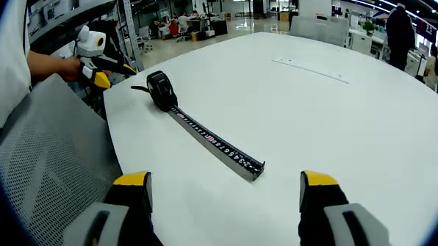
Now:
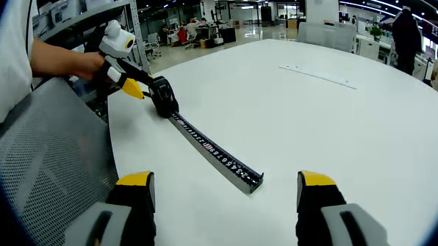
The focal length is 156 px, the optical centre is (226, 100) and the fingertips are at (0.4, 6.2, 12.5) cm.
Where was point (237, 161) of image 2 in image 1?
[238, 151]
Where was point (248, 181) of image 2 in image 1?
[250, 169]
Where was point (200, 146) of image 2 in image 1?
[202, 138]
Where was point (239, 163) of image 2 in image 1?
[241, 153]
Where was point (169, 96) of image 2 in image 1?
[168, 90]
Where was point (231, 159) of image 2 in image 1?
[233, 150]
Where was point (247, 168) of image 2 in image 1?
[249, 157]
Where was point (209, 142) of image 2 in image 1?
[210, 134]
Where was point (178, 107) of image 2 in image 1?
[176, 101]
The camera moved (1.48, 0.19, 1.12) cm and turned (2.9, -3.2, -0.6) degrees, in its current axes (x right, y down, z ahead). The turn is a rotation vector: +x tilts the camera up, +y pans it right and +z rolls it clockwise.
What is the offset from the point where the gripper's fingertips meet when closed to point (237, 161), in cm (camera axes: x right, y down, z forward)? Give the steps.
Same point in image 1: (238, 151)
Lens distortion: small
With the camera's turn undone = (238, 151) rotated by (-2.9, 3.2, 0.6) degrees = (247, 160)
Parallax in x = 247 - 237 = 10 px
Pixels from centre = 247 - 226 = 21 px
Depth = (focal length · move right - pixels from centre · move ahead) / parallax = (156 · 1.48 - 21 · 1.12) / 10 = (230.88 - 23.52) / 10 = 207.36 / 10 = 20.7 cm
Right of the camera ≈ 1.4 cm
Down from the camera ≈ 8.5 cm
From the fingertips = (right, down, depth) - fingertips = (1.4, 8.5, 20.7) - (0.4, 6.2, 12.5) = (1.0, 2.3, 8.2) cm
Between the fingers? no
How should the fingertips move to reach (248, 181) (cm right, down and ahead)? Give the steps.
Same point in image 1: (250, 169)
Lens distortion: large, but it has little effect on this depth
With the camera's turn undone = (250, 169) rotated by (-2.9, 3.2, 0.6) degrees = (259, 180)
Parallax in x = 259 - 248 = 11 px
Pixels from centre = 259 - 226 = 33 px
Depth = (focal length · move right - pixels from centre · move ahead) / parallax = (156 · 1.48 - 33 · 1.12) / 11 = (230.88 - 36.96) / 11 = 193.92 / 11 = 17.6 cm
Right of the camera ≈ 2.7 cm
Down from the camera ≈ 10.1 cm
From the fingertips = (right, down, depth) - fingertips = (2.7, 10.1, 17.6) - (0.4, 6.2, 12.5) = (2.3, 3.9, 5.1) cm
Between the fingers? no
